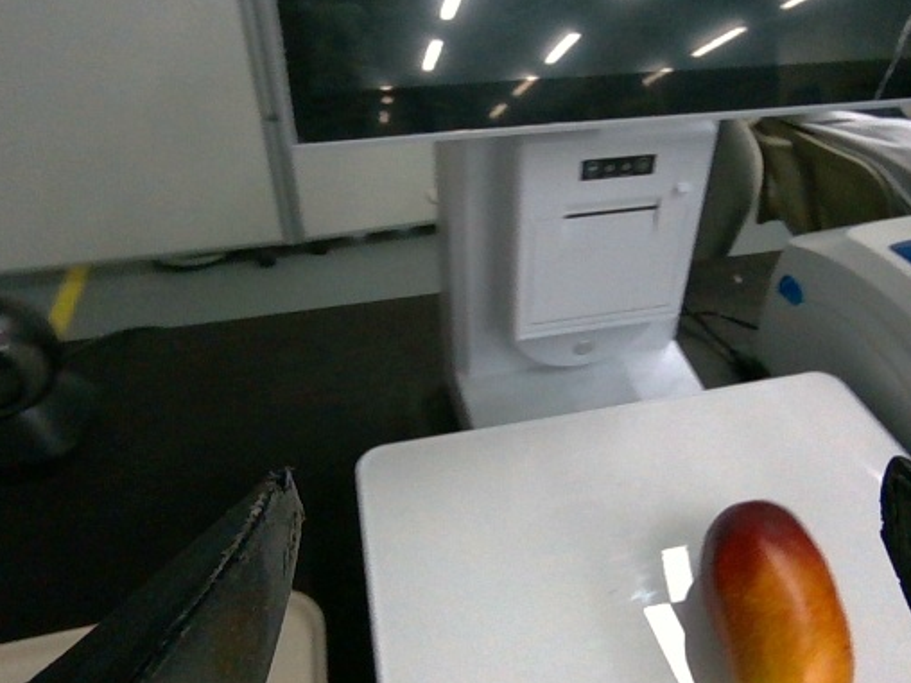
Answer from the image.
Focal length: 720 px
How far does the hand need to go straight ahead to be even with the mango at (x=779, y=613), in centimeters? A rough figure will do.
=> 13
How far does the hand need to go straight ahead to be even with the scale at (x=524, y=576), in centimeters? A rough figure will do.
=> 20
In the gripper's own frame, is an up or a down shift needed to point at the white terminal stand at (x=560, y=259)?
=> down
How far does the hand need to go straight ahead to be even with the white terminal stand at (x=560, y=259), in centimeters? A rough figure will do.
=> 35
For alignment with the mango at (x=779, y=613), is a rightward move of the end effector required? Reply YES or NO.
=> YES
